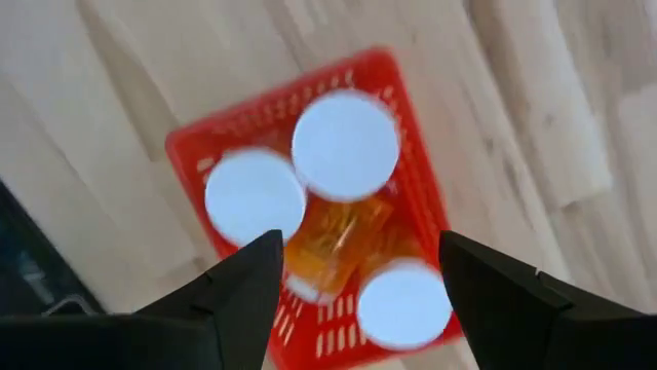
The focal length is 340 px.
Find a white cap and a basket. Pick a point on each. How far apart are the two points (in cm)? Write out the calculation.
White cap: at (254, 189), depth: about 14.6 cm
Basket: at (318, 340), depth: about 20.4 cm
Offset in the image plane: about 9.6 cm
Depth offset = 20.4 - 14.6 = 5.8 cm
Straight-line distance = sqrt(offset in the image plane^2 + depth offset^2) = sqrt(9.6^2 + 5.8^2) = 11.2 cm
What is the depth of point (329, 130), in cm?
13.9
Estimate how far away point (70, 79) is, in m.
0.207
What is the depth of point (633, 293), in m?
0.224
